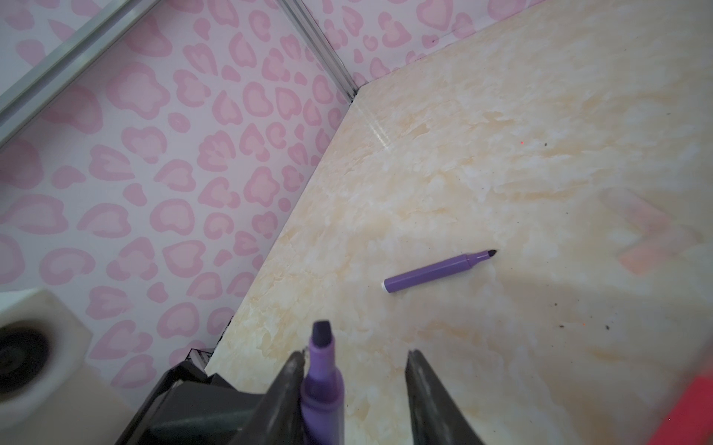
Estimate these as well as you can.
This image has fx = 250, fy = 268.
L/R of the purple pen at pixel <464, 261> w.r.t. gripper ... Right
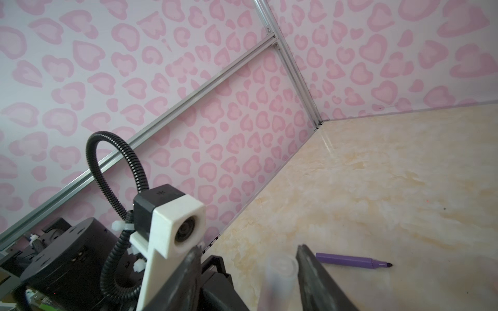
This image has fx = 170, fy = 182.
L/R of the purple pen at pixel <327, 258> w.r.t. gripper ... Right
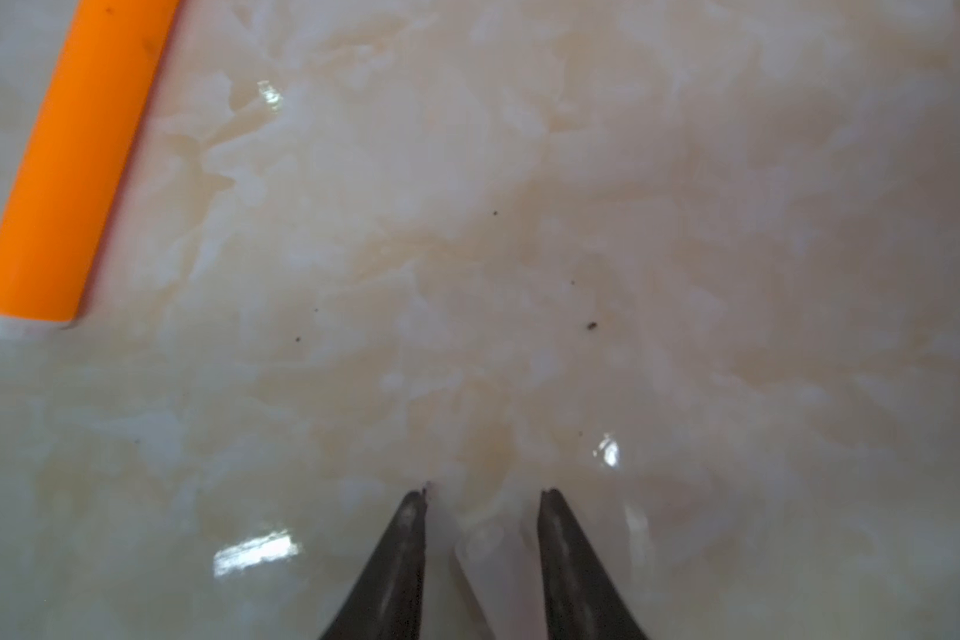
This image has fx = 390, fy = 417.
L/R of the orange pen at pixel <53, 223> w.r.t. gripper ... Left
